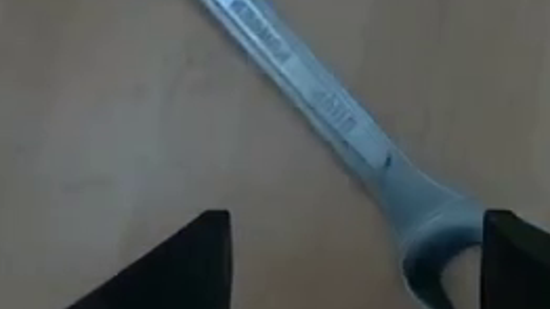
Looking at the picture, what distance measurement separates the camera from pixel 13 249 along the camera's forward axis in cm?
15.7

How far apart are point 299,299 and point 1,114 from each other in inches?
3.22

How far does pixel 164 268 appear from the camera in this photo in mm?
83

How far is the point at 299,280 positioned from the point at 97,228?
4.8 centimetres

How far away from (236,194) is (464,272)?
56 millimetres

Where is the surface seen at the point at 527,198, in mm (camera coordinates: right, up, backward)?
(60, -10, -161)

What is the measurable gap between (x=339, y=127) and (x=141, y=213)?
0.164 feet

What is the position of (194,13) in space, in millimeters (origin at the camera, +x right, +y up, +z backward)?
(-20, 34, -164)

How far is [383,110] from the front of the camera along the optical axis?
163 millimetres

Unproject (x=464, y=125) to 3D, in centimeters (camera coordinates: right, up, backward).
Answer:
(4.6, 0.7, -16.3)

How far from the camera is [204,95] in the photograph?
16.2 centimetres

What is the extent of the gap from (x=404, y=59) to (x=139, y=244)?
0.08m

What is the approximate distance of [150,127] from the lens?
0.528 ft

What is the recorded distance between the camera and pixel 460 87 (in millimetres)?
164

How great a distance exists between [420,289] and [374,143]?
0.114 feet

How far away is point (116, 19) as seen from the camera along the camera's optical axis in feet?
0.54

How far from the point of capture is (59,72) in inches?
6.38

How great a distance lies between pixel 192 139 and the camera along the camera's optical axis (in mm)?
161
